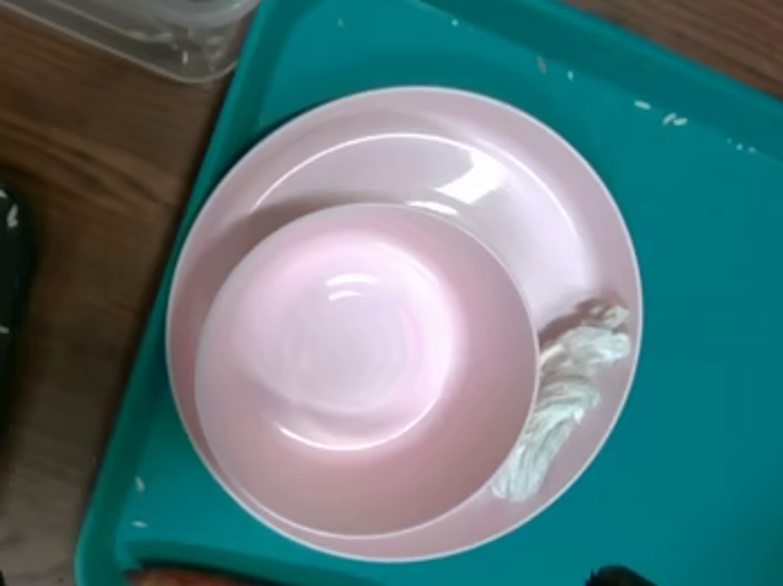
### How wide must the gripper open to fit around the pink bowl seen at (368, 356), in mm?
I'd say 123 millimetres.

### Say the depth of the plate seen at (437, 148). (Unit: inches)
10.8 inches from the camera.

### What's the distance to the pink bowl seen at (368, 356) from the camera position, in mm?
Depth: 293 millimetres.

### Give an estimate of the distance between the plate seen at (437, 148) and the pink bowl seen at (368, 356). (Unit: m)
Straight line: 0.085 metres.

